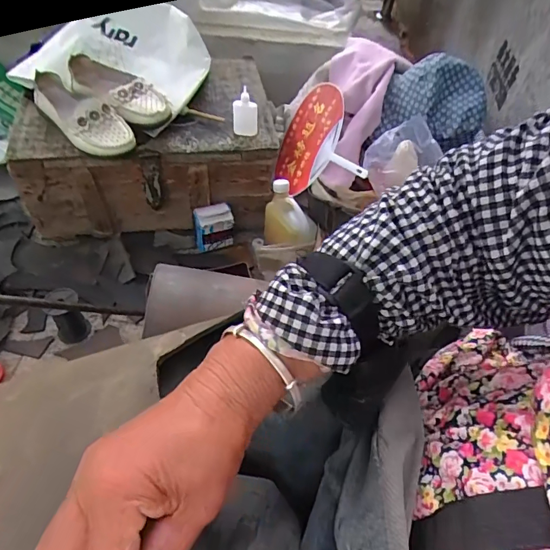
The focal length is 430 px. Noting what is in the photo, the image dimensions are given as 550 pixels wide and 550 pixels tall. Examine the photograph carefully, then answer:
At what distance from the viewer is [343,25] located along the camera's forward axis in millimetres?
763

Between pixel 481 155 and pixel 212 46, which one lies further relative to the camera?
pixel 212 46

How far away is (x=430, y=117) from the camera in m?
0.655

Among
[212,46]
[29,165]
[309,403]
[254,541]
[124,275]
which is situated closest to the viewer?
[254,541]

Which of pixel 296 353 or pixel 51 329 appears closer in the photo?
pixel 296 353

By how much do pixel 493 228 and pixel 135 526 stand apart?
241 millimetres

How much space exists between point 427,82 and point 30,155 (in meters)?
0.654

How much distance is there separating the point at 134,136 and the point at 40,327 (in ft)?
1.229

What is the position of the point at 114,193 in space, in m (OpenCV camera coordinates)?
(-0.303, -0.153, 0.813)

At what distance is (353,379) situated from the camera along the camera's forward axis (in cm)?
26.4

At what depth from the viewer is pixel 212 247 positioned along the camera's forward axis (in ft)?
2.917

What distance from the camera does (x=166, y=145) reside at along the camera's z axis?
0.784m

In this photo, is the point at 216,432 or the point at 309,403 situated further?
the point at 309,403

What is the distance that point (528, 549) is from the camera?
7.60 inches

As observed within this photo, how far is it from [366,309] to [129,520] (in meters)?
0.161

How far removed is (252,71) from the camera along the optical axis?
0.924m

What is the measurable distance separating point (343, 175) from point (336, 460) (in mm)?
537

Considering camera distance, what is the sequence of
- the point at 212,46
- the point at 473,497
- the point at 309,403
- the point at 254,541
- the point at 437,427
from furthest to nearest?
1. the point at 212,46
2. the point at 309,403
3. the point at 437,427
4. the point at 254,541
5. the point at 473,497

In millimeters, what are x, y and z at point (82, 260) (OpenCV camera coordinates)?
(-388, -30, 873)

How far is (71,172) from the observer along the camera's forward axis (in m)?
0.770

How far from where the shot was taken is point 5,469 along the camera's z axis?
25.4cm

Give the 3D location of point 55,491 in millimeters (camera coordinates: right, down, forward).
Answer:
(-125, 124, 247)

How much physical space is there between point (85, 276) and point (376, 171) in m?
0.571
